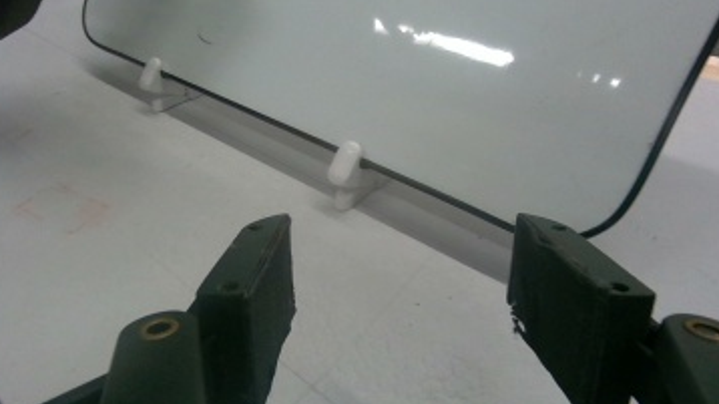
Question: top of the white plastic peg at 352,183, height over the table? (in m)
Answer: 0.034 metres

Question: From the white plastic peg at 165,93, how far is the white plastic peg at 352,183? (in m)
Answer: 0.170 metres

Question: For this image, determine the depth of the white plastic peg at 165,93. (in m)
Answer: 0.301 metres

